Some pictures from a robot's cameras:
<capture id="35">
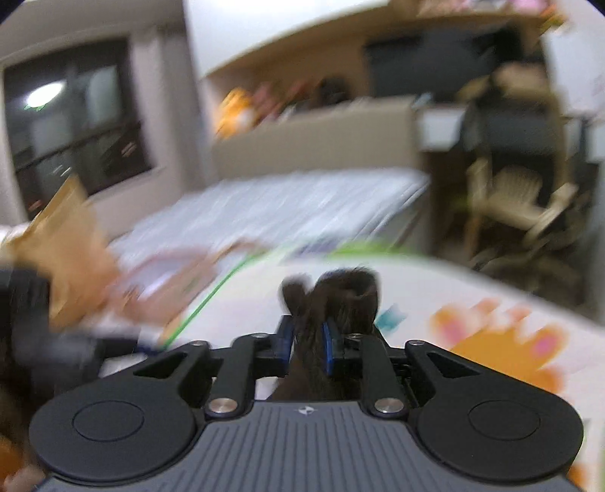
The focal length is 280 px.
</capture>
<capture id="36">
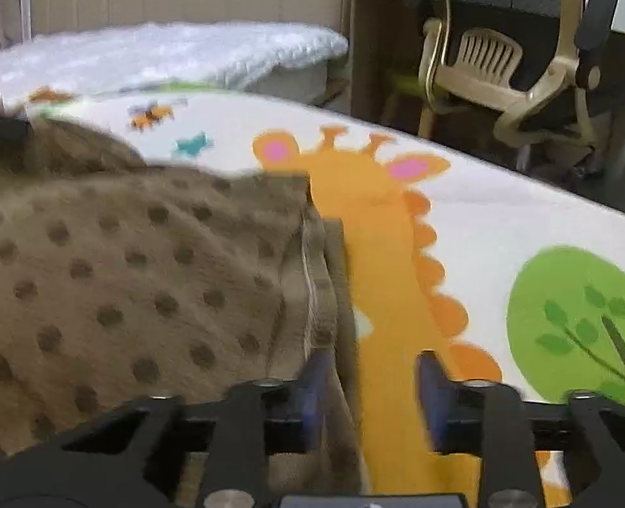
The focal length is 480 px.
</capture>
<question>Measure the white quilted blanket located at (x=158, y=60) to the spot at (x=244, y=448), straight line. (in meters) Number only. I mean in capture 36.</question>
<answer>0.97</answer>
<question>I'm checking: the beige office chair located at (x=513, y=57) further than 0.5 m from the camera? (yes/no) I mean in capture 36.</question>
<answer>yes</answer>
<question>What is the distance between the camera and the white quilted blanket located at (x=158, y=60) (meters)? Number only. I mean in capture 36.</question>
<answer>0.89</answer>
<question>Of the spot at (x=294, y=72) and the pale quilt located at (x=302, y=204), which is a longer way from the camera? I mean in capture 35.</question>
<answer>spot at (x=294, y=72)</answer>
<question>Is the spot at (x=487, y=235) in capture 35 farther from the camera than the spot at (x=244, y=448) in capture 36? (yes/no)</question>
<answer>yes</answer>
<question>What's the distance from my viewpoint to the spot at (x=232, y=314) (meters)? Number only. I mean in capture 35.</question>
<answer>0.43</answer>
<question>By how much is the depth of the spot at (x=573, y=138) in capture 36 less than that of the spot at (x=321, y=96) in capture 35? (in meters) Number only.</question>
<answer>0.68</answer>
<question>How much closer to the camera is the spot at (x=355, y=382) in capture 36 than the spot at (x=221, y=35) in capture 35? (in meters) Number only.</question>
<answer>1.20</answer>
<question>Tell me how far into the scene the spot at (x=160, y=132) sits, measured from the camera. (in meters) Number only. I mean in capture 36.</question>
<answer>0.48</answer>
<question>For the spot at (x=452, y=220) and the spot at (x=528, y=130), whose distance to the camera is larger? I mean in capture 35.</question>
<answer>spot at (x=452, y=220)</answer>
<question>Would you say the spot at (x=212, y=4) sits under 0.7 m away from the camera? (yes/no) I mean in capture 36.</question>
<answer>no</answer>
